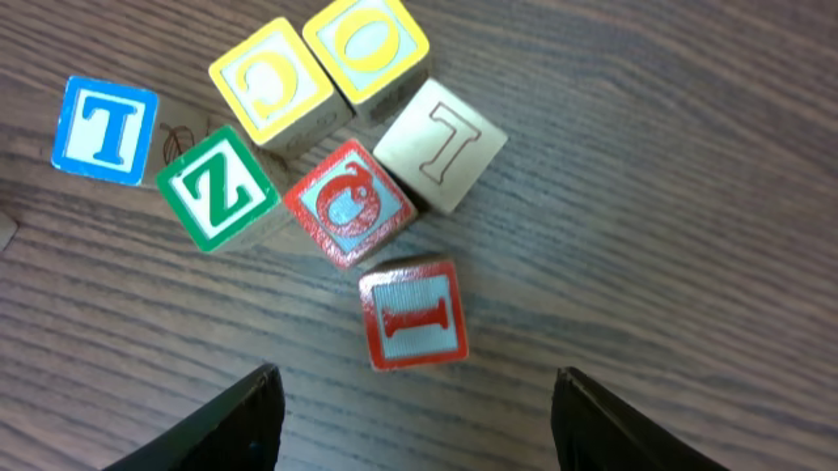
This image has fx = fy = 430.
Suppose the image is mirrored top-to-bottom; is the yellow-faced block @ (364, 37) then positioned lower in it than the red-faced block @ (350, 207)? yes
If you rotated this photo by 180 degrees, would the cream number block @ (440, 144) be the lower of the two, compared with the yellow-faced block @ (364, 37)? no
